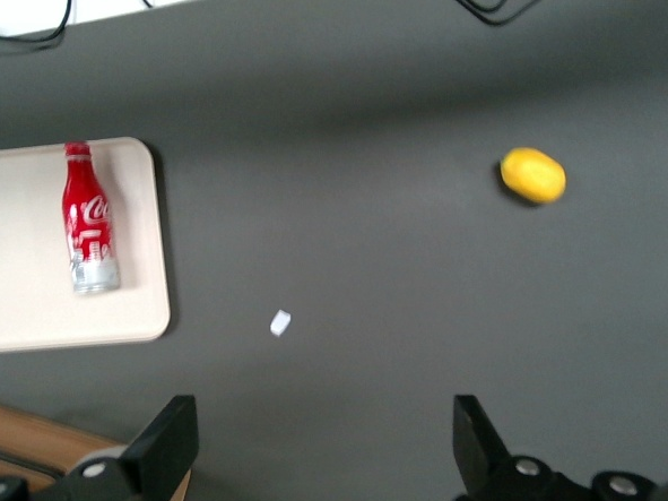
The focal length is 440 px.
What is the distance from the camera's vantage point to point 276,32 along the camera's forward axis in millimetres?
567

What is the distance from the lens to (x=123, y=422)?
1.961 feet

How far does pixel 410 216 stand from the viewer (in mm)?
563

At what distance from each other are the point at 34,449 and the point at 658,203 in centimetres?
83.7

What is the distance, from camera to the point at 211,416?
59.0 centimetres

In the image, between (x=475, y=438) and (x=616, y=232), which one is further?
(x=616, y=232)

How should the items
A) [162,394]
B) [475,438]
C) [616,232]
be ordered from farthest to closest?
[162,394] → [616,232] → [475,438]

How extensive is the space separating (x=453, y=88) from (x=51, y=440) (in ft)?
2.249

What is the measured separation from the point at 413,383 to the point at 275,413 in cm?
18.9

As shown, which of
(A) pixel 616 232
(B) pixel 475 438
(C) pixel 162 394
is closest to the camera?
(B) pixel 475 438

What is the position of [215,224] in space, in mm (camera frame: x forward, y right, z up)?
(581, -156, 34)

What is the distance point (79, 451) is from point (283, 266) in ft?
1.140

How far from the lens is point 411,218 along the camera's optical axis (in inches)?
22.18

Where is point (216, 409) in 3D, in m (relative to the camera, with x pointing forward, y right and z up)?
(0.589, -0.158, -0.215)

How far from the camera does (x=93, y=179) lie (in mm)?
566

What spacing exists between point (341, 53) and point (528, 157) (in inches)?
10.57

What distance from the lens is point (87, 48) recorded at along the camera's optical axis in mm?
583

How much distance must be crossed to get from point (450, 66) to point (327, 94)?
162mm

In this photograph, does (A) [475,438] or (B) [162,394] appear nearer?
(A) [475,438]

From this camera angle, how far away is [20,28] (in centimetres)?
58.8

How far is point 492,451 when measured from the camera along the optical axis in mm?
104

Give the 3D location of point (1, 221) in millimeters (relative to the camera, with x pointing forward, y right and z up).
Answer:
(598, -449, 40)

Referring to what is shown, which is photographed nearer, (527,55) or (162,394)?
(527,55)
